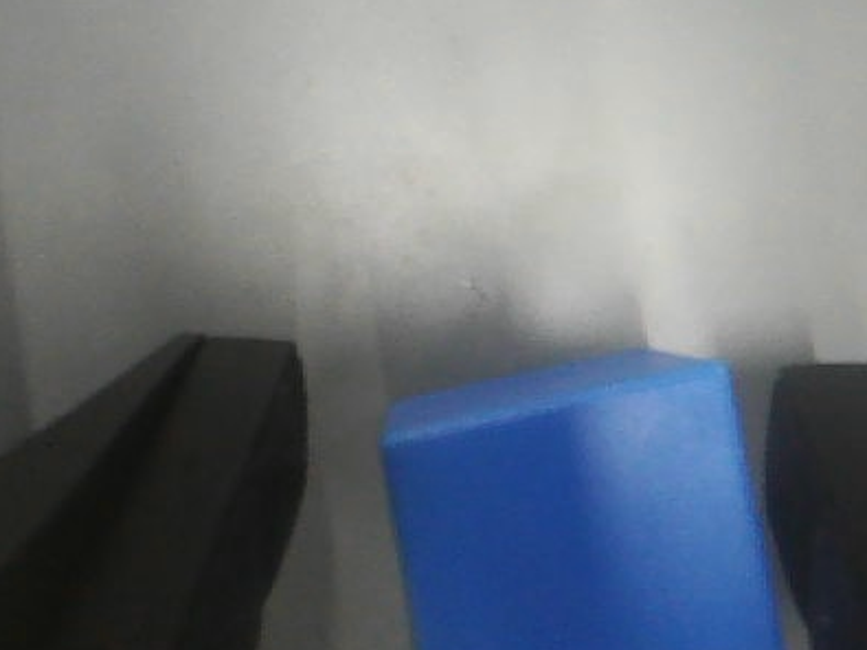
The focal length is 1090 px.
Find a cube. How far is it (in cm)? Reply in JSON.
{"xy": [584, 550], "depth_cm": 10.6}
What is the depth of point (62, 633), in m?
0.074
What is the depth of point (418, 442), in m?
0.105
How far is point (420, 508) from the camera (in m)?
0.104
